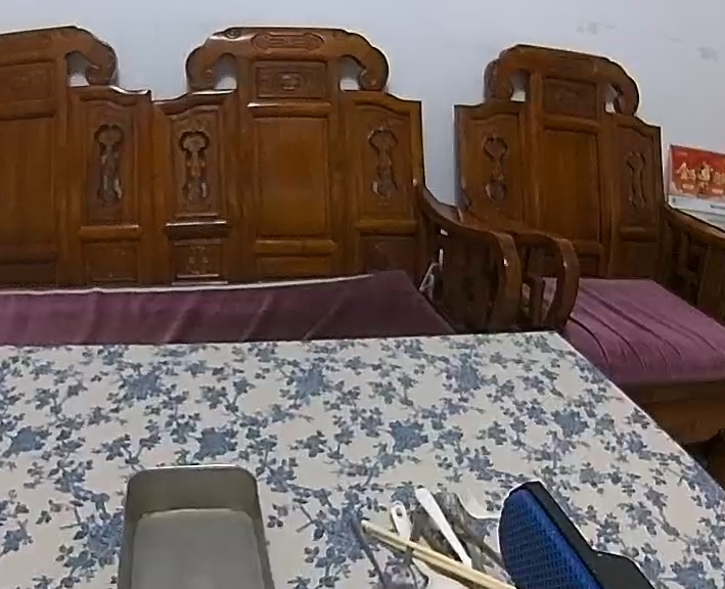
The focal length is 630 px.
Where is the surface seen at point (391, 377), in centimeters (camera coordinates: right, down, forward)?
(4.2, 11.9, 90.0)

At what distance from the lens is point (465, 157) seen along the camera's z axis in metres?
1.694

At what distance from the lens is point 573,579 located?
3.50 inches

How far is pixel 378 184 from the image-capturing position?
1.637 meters

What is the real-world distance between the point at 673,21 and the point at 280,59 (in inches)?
50.34

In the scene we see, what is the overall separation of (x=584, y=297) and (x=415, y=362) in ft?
2.615

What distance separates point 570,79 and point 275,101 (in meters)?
0.860

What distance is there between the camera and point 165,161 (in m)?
1.515

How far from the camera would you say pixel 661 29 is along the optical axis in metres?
1.726

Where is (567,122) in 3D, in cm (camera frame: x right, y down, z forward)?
(60.9, -49.5, 172.4)

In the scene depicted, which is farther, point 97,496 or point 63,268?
point 63,268

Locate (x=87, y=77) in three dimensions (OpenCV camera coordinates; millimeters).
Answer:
(-694, -577, 1453)

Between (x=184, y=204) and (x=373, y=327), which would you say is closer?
(x=373, y=327)

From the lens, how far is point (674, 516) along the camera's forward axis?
62.2 cm

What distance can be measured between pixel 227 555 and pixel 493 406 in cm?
43.6

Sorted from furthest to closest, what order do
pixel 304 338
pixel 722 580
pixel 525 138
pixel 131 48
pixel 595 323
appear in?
pixel 525 138
pixel 131 48
pixel 595 323
pixel 304 338
pixel 722 580

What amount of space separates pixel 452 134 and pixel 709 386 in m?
0.949

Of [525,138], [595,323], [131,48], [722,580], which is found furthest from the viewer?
[525,138]

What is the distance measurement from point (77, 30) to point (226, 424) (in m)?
1.221

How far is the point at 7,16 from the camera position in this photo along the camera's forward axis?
136.2cm

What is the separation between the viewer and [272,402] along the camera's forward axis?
31.87 inches

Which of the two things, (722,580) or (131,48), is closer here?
(722,580)

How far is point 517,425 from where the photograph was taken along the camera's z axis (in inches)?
31.29
